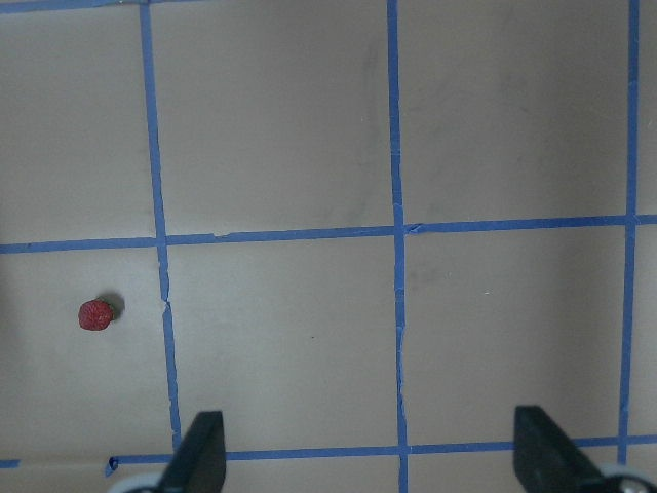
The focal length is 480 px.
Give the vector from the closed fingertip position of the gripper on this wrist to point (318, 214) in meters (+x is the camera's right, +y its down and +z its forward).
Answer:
(-0.023, -0.093, 0.325)

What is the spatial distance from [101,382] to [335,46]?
423 millimetres

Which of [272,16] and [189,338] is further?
[189,338]

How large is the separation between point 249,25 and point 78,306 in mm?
336

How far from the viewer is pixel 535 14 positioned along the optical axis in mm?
462

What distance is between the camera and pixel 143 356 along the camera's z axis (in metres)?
0.501

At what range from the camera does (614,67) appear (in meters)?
0.466

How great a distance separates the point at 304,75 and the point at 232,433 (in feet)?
1.245

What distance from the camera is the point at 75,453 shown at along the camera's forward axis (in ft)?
1.675

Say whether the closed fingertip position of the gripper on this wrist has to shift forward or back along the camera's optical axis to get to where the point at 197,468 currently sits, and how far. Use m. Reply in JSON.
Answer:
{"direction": "back", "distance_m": 0.044}

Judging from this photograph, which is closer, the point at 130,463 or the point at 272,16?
the point at 272,16

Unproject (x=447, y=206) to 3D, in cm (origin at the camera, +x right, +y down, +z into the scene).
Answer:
(11.9, -4.2, 48.3)

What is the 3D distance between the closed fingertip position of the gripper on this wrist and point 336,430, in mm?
372

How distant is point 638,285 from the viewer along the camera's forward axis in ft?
1.602

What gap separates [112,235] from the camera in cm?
48.9

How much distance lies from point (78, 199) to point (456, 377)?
1.418ft

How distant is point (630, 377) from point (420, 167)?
313mm

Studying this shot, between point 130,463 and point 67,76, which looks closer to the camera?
point 67,76

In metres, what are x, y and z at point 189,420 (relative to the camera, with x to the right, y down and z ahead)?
(-0.150, 0.183, 0.507)

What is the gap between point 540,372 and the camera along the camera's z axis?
499 mm

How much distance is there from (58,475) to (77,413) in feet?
0.244

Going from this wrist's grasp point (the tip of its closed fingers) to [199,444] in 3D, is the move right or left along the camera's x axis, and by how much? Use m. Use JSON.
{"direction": "left", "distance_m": 0.046}

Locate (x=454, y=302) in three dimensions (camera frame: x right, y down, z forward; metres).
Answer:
(0.129, 0.056, 0.492)

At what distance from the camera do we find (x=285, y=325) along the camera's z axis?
0.496 meters

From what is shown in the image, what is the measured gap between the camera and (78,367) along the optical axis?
502mm
